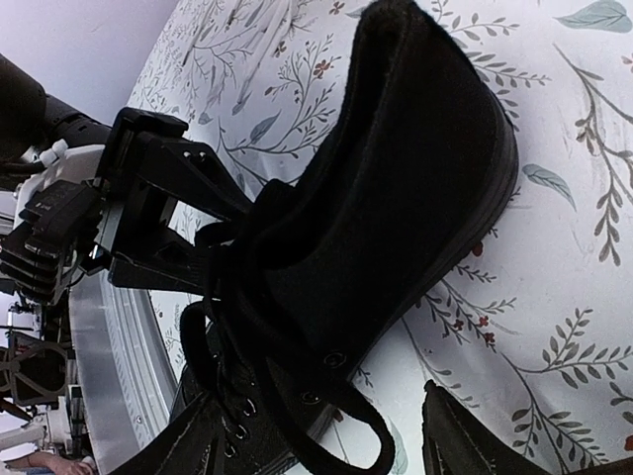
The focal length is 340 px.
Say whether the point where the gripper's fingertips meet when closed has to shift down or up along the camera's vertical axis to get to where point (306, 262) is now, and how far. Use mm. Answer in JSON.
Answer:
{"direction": "up", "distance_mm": 45}

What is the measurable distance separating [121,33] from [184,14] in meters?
0.211

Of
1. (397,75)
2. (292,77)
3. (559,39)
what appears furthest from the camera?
(292,77)

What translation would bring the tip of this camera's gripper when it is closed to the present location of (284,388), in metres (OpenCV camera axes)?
(-0.013, -0.001, 0.013)

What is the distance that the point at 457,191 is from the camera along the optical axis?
85 mm

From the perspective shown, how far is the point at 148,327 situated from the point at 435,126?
0.344 metres

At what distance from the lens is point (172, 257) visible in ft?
0.617

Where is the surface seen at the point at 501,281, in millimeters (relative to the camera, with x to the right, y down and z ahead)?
(66, 16, 108)

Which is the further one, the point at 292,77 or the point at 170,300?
the point at 170,300

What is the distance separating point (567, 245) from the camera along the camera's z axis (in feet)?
0.306

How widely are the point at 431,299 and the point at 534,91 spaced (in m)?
0.093

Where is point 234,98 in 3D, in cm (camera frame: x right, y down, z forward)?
(-6.8, -11.1, 25.3)

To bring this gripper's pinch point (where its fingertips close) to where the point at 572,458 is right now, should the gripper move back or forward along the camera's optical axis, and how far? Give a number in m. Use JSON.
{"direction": "back", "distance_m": 0.018}

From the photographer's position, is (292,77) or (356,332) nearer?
(356,332)

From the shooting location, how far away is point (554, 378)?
0.089 meters

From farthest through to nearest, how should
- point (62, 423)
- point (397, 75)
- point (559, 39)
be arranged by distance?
point (62, 423) → point (559, 39) → point (397, 75)

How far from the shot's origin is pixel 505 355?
0.102m

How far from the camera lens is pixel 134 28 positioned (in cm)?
52.8

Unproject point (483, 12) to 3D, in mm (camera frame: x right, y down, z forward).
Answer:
(77, -104, 121)

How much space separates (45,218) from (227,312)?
70mm

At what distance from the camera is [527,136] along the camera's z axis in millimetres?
107

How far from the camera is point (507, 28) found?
0.370ft

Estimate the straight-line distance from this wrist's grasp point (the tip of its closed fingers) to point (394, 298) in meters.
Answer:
0.040

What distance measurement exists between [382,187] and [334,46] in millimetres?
148

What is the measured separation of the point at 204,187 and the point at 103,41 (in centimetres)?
63.5

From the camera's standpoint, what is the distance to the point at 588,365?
81mm
